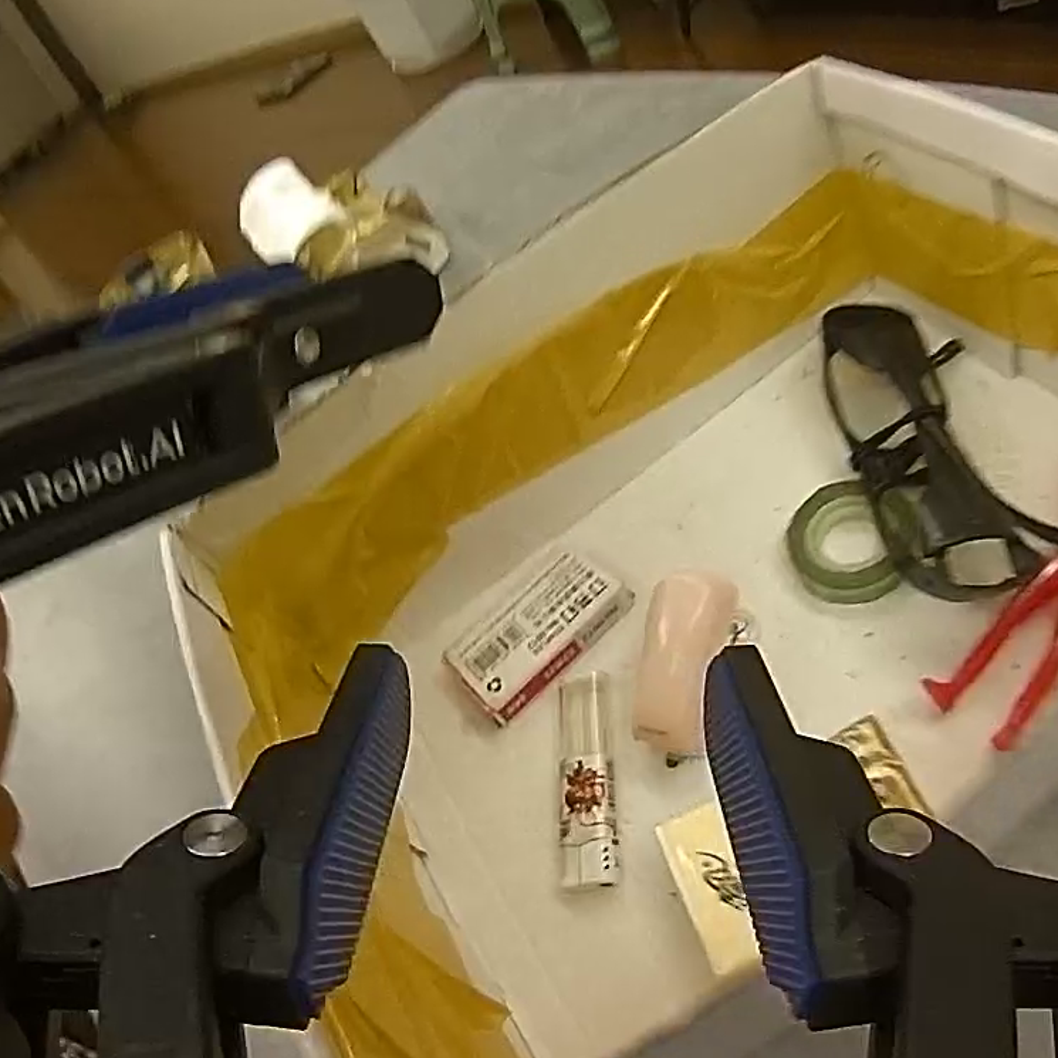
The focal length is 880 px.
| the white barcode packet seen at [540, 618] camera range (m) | 0.325 |
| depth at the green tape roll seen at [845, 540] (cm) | 30.4 |
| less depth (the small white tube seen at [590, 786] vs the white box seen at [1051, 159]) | white box |
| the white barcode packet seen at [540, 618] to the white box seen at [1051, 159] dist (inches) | 9.4 |
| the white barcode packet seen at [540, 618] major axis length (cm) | 7.0 |
